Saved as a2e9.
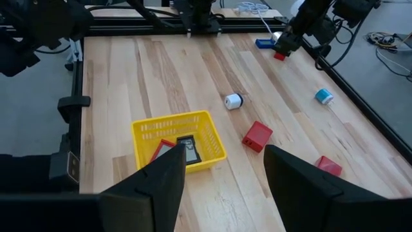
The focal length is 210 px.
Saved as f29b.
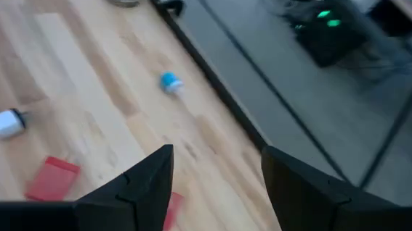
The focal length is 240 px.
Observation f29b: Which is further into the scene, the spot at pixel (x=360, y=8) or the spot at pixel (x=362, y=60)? The spot at pixel (x=362, y=60) is deeper.
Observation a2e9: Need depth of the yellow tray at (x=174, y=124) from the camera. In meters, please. Around 0.421 m.
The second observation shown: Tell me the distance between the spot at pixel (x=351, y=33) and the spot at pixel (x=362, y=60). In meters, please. It's about 1.149 m.
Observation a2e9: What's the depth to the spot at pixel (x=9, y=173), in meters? I'd say 0.546 m.
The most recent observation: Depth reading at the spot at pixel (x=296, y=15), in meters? It's roughly 2.964 m from the lens.
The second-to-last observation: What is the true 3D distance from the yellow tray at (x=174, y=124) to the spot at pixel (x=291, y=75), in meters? Looks like 0.428 m.
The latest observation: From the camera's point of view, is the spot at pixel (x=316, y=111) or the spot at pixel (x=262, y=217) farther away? Farther: the spot at pixel (x=316, y=111)
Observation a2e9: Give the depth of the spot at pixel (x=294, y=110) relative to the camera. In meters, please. About 0.557 m.
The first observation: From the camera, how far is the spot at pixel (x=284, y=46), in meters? I'd say 0.548 m.
